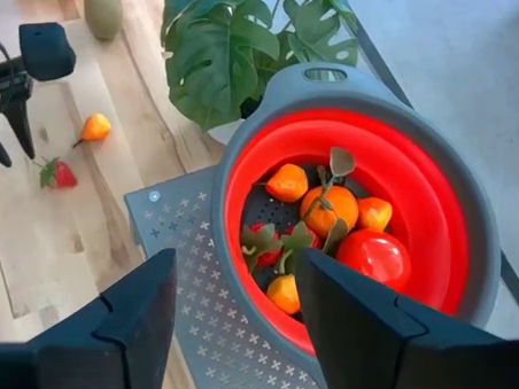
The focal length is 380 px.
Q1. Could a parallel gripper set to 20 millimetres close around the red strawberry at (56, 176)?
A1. No.

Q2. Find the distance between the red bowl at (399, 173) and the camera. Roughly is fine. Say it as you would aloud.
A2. Three hundred one millimetres.

